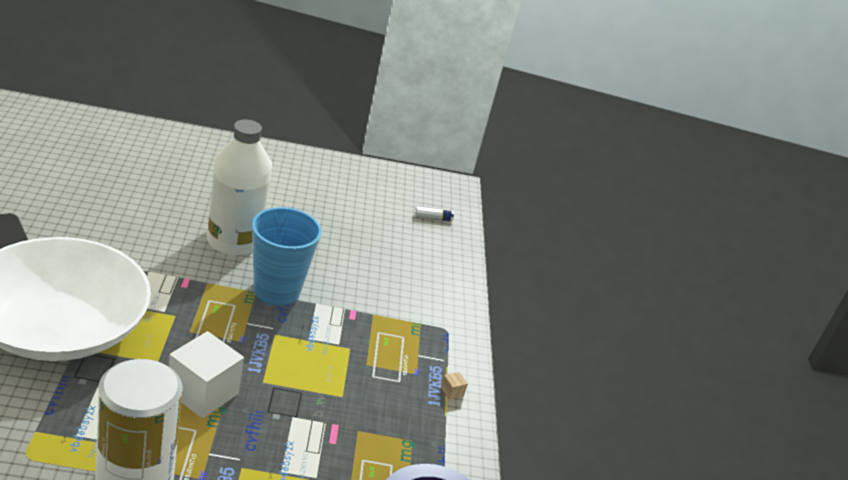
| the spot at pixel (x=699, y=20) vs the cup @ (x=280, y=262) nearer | The cup @ (x=280, y=262). |
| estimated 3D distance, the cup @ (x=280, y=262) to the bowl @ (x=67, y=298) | 224 mm. |
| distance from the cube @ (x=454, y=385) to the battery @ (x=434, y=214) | 325 mm. |
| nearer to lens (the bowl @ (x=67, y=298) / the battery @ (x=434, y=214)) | The bowl. |
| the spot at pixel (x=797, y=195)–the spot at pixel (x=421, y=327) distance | 2593 mm. |
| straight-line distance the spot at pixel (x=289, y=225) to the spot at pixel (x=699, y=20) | 2752 mm. |
